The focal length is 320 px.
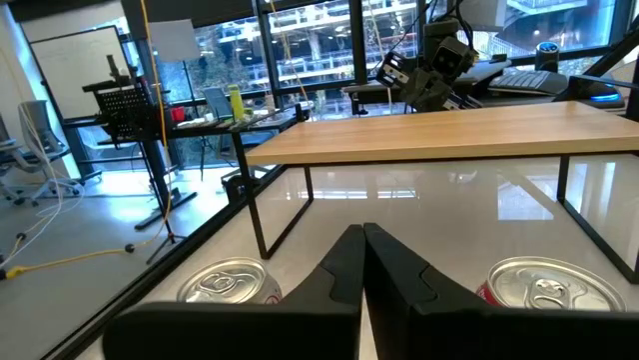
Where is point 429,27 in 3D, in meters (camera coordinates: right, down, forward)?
(0.191, -0.276, 0.570)

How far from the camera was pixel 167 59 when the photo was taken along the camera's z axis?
10.220 ft

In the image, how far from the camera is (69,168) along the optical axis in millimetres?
4096

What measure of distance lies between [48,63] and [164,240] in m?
2.69

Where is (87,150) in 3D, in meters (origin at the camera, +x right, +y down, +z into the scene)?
(-3.037, -0.423, 4.137)

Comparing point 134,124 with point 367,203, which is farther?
point 134,124

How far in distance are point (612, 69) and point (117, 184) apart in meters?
4.51

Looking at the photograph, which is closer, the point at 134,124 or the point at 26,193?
the point at 134,124

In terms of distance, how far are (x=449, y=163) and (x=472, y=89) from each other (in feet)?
1.42

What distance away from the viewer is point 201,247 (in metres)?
0.49

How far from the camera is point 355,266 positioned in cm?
7.5

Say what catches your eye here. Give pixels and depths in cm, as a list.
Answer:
- shelf (448,135): 35.2 cm

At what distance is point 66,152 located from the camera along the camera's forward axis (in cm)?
396.0

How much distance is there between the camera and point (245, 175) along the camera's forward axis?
15.63 inches

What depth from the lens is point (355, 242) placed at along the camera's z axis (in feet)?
0.29

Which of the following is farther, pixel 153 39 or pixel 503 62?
pixel 153 39

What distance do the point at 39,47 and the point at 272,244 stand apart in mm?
4453

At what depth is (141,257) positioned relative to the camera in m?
2.24
